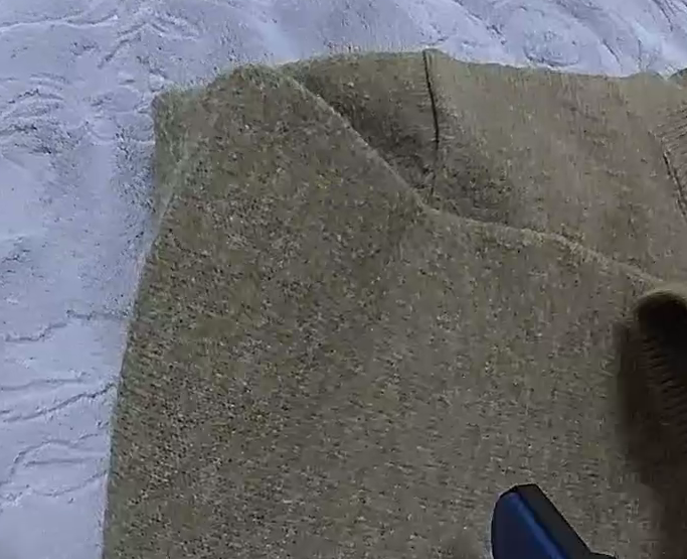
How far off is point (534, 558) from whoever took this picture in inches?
3.7 inches.
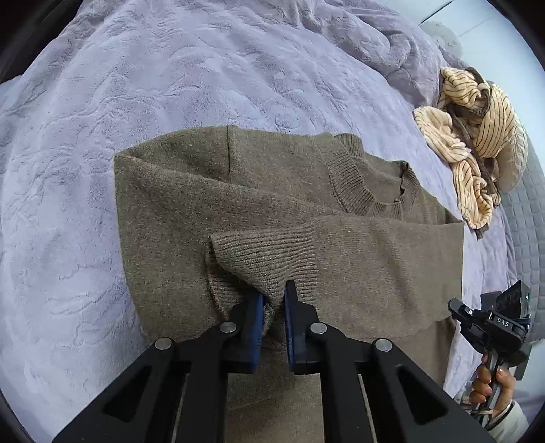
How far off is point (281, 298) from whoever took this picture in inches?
4.3 inches.
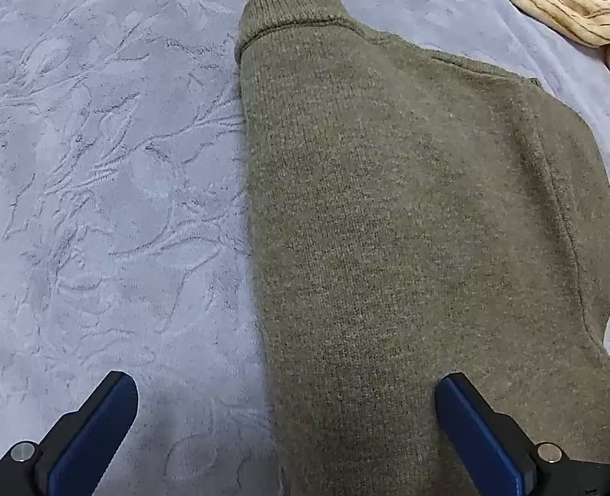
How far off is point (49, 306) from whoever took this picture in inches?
4.9 inches.
